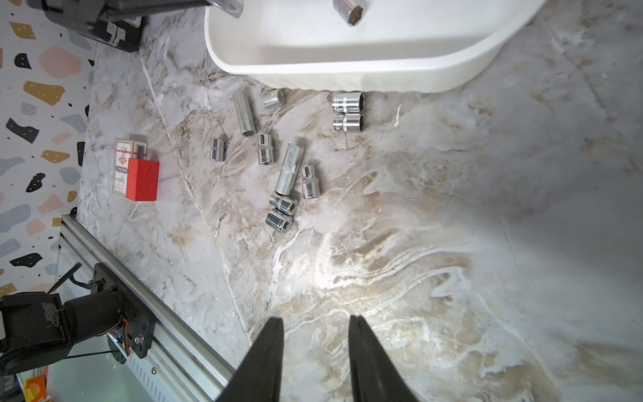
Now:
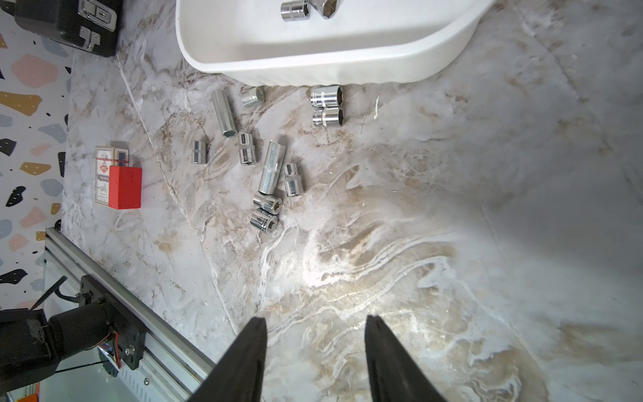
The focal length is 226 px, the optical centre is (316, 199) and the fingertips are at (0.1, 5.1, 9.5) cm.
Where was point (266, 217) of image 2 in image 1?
[282, 217]
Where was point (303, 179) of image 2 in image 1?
[320, 182]
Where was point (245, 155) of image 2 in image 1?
[264, 156]
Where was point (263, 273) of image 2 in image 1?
[275, 272]
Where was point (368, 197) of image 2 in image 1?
[385, 203]
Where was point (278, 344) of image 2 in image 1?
[286, 343]
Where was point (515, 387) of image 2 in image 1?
out of view
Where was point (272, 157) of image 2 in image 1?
[290, 159]
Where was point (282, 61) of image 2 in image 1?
[306, 66]
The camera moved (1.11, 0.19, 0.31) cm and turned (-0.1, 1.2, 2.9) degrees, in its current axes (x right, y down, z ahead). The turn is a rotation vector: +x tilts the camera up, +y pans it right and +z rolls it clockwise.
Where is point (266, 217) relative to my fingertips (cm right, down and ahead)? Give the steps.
Same point in image 1: (282, 217)
Lens distortion: small
Without the rotation = (282, 217) rotated by (0.1, -1.2, -2.9) degrees = (278, 218)
Parallax in x = 278 - 266 = 12 px
Pixels from centre = 278 - 316 = -38 px
Depth = (focal length * move right - pixels from centre * move ahead) / parallax = (226 * 1.11 - (-38) * 0.31) / 12 = (250.86 - (-11.78)) / 12 = 262.64 / 12 = 21.9 cm
Right of the camera ~ -4.9 cm
Down from the camera ~ 1.6 cm
Offset = (right, down, depth) - fingertips = (-4.9, 1.6, 21.9) - (0.1, 5.1, 9.5) = (-5.0, -3.5, 12.4) cm
Would closing now pinch that exact spot? no
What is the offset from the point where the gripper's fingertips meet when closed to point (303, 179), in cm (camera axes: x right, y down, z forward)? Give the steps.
Same point in image 1: (320, 182)
Lens distortion: small, but non-square pixels can throw off triangulation
Depth ~ 22.4 cm
Right of the camera ~ -1.4 cm
Down from the camera ~ -1.8 cm
Offset = (right, down, depth) - fingertips = (-1.4, -1.8, 22.4) - (0.1, 5.1, 9.5) = (-1.5, -6.9, 12.9) cm
Would closing now pinch that exact spot? no
